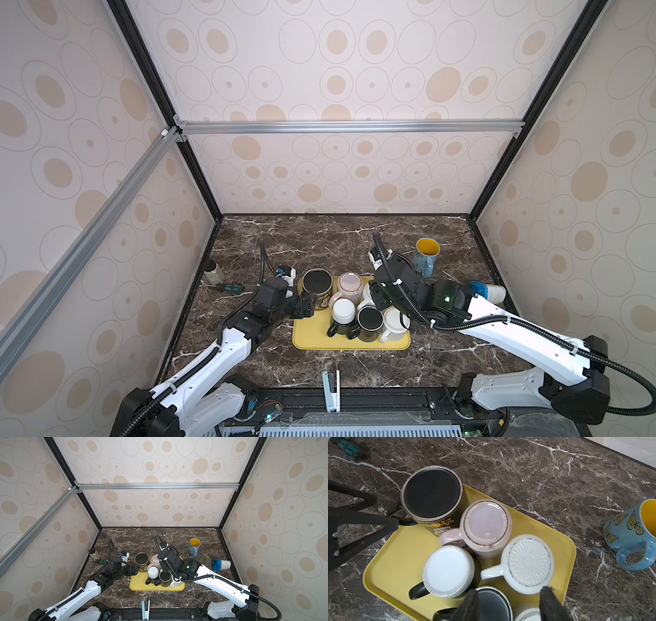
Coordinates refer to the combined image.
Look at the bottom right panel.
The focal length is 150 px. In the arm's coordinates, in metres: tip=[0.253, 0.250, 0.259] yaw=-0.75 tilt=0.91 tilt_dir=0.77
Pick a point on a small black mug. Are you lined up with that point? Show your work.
Small black mug: pixel (495, 610)
Where the gripper would land if lowered straight down: (501, 590)
Gap right in the picture ~ -0.008 m
Gap up in the picture ~ -0.024 m
Picture right, in the arm's axes = (cos(yaw), sin(yaw)) = (cos(-0.75), sin(-0.75)) = (0.732, -0.682)
Picture up, in the arm's axes = (-sin(yaw), cos(yaw)) = (0.682, 0.732)
Move = gap right * picture right + gap up * picture up = -0.008 * (0.732, -0.682) + (-0.024) * (0.682, 0.732) = (-0.022, -0.012) m
New position = tip + move = (0.253, 0.250) + (-0.022, -0.012) = (0.231, 0.238) m
Distance to move = sqrt((-0.022)**2 + (-0.012)**2) = 0.025 m
Lined up (within 0.02 m)? 0.025 >= 0.02, so no
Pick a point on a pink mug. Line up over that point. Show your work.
Pink mug: pixel (485, 525)
Where the gripper would land if lowered straight down: (501, 590)
Gap right in the picture ~ -0.027 m
Gap up in the picture ~ 0.088 m
Picture right, in the arm's axes = (cos(yaw), sin(yaw)) = (cos(-0.75), sin(-0.75)) = (0.732, -0.682)
Picture up, in the arm's axes = (-sin(yaw), cos(yaw)) = (0.682, 0.732)
Move = gap right * picture right + gap up * picture up = -0.027 * (0.732, -0.682) + 0.088 * (0.682, 0.732) = (0.040, 0.083) m
New position = tip + move = (0.253, 0.250) + (0.040, 0.083) = (0.293, 0.333) m
Distance to move = sqrt(0.040**2 + 0.083**2) = 0.092 m
Already lined up (within 0.02 m)? 0.092 >= 0.02, so no
